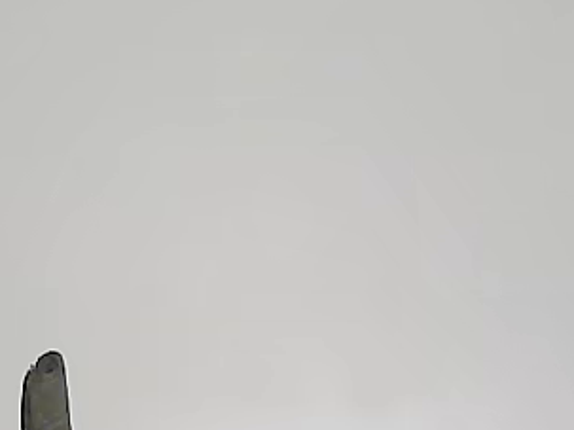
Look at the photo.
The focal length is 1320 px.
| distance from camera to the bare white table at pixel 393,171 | 11.8 inches |
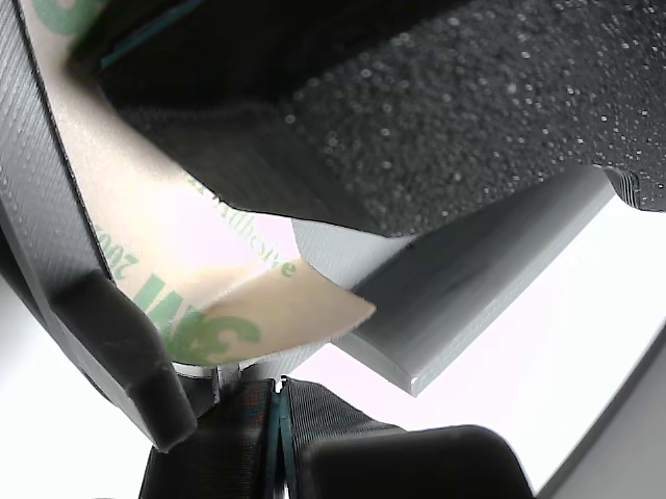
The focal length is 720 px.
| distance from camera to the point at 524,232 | 5.7 inches |
